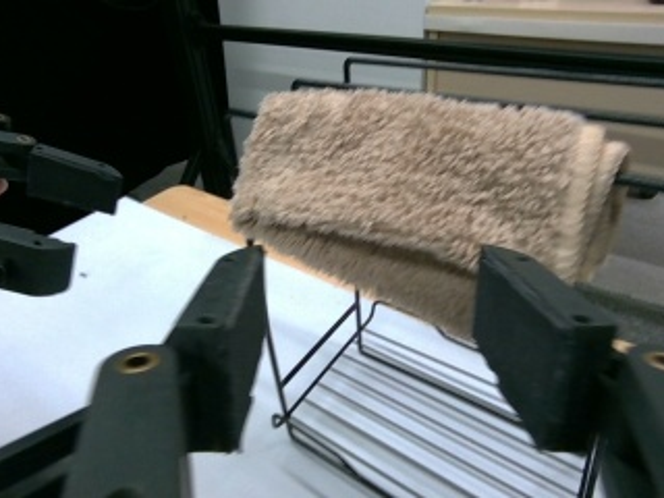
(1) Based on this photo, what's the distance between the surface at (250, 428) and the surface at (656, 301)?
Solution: 1363 mm or so.
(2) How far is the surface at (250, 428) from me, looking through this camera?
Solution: Around 366 mm.
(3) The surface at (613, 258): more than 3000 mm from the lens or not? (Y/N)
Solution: N
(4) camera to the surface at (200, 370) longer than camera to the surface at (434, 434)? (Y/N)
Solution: N
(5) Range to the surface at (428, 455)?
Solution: Somewhere near 339 mm.
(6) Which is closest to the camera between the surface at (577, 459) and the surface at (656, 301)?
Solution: The closer one is the surface at (577, 459).
